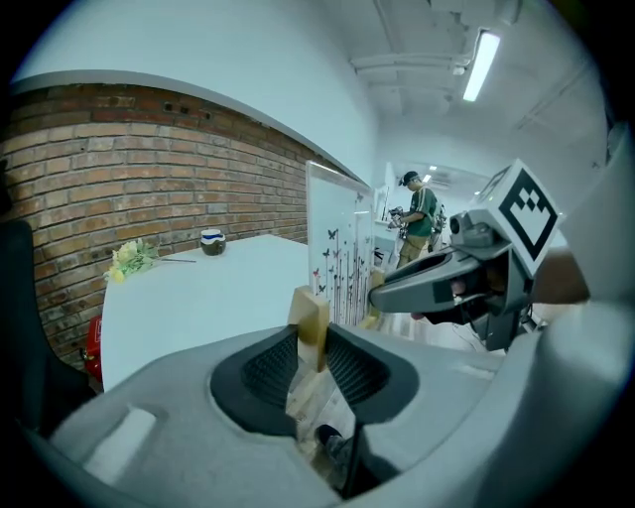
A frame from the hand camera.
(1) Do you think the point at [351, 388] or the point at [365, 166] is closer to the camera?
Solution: That's the point at [351, 388].
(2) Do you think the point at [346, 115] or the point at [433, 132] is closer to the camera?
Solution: That's the point at [346, 115].
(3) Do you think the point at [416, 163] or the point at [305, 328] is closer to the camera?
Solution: That's the point at [305, 328].
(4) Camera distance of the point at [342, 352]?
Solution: 0.09 metres from the camera.
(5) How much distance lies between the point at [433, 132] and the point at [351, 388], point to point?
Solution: That's roughly 3.80 metres.
